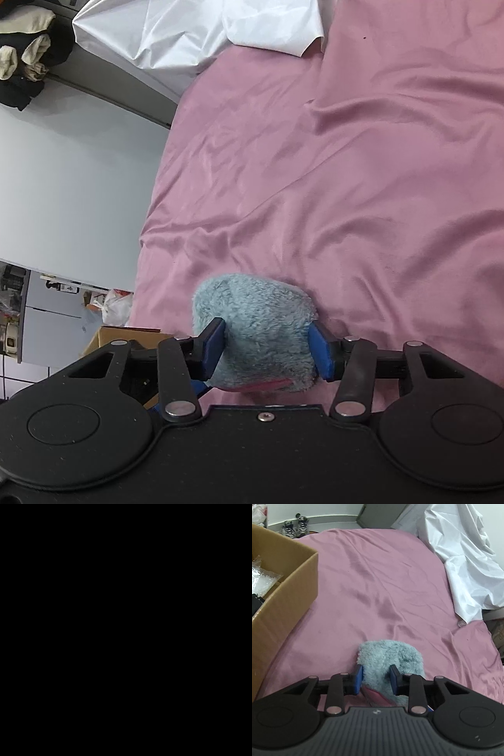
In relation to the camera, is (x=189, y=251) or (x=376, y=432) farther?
(x=189, y=251)

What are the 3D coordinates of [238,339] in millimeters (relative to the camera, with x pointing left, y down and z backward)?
(7, 42, -135)

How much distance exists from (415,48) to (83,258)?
1334 millimetres

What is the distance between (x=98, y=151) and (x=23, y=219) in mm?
478

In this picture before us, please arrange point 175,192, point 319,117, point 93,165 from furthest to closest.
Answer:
1. point 93,165
2. point 175,192
3. point 319,117

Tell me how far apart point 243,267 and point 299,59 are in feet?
0.715

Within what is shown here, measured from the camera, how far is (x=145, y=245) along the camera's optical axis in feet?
1.402

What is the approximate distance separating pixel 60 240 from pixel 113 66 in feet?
2.605

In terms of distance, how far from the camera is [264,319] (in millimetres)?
134

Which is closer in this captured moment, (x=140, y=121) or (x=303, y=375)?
(x=303, y=375)

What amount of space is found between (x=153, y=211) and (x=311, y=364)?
0.373m

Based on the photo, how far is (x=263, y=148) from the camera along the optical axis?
25.1cm

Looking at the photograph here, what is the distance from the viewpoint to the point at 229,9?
358mm

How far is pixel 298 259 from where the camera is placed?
187 millimetres

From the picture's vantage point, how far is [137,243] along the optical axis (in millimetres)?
1317

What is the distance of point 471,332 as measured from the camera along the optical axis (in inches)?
3.68

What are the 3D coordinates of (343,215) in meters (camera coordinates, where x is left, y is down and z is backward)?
(-0.054, -0.022, -0.167)

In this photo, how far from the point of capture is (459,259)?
106 mm

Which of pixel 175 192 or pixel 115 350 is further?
pixel 175 192

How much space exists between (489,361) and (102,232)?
4.510ft

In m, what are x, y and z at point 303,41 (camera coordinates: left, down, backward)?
(-0.047, -0.204, -0.223)

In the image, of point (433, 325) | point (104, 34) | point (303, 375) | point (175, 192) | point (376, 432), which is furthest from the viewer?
point (104, 34)

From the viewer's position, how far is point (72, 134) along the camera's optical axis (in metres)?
1.087
